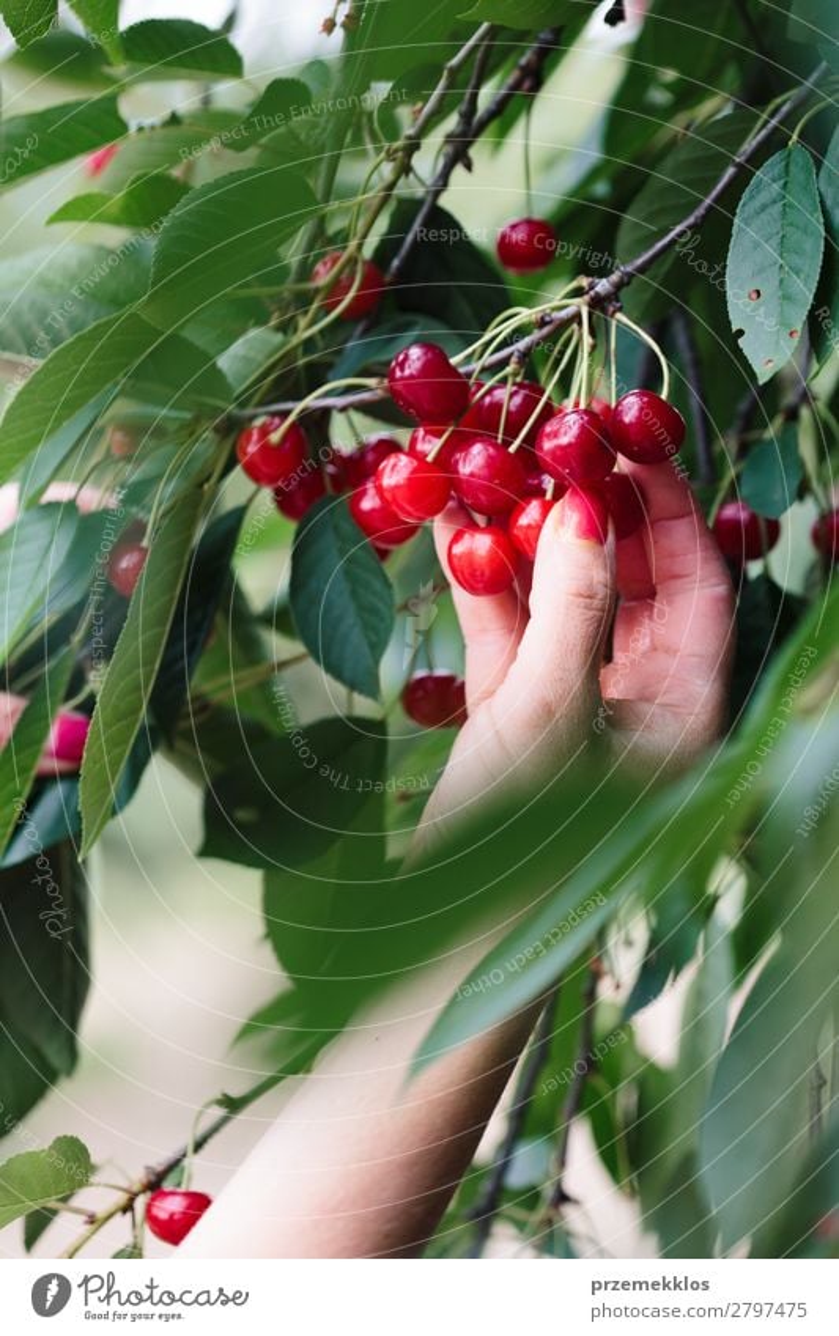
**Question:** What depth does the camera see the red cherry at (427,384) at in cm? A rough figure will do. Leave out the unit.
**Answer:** 47

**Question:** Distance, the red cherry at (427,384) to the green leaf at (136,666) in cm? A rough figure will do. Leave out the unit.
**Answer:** 11

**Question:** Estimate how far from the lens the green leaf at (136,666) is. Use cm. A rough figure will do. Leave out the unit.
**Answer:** 50

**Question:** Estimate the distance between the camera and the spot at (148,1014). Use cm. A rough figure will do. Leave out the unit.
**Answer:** 56

